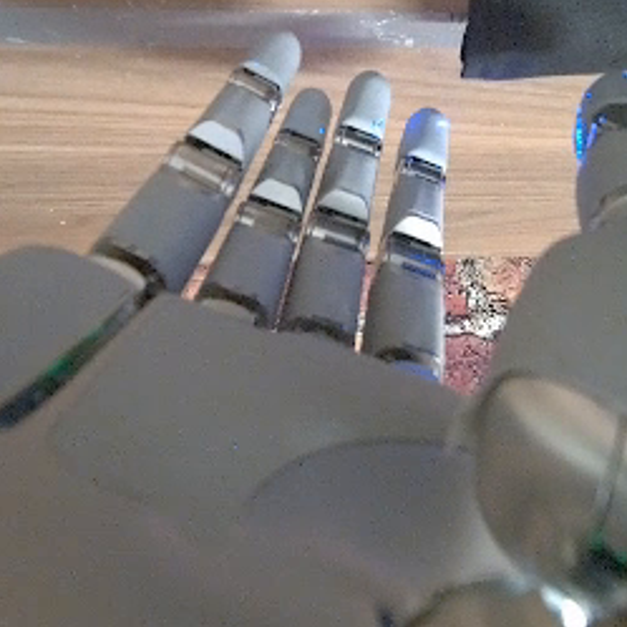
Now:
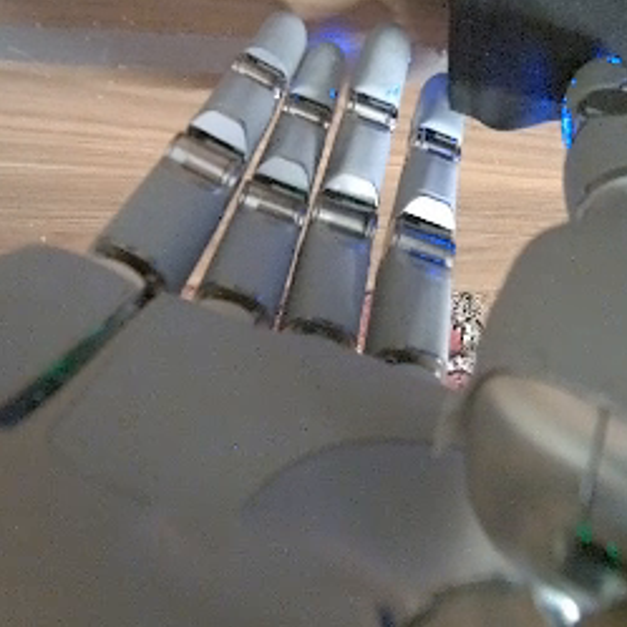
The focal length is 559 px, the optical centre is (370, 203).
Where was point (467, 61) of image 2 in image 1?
[481, 28]
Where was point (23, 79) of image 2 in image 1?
[55, 61]
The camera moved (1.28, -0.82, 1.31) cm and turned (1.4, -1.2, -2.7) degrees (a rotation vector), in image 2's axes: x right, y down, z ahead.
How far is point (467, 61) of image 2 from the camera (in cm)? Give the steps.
Same point in image 1: (481, 28)
Lens distortion: small, but non-square pixels can throw off triangulation
Depth ~ 13.9 cm
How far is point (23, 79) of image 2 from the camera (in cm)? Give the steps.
Same point in image 1: (55, 61)
Lens distortion: small, but non-square pixels can throw off triangulation
Depth ~ 20.0 cm
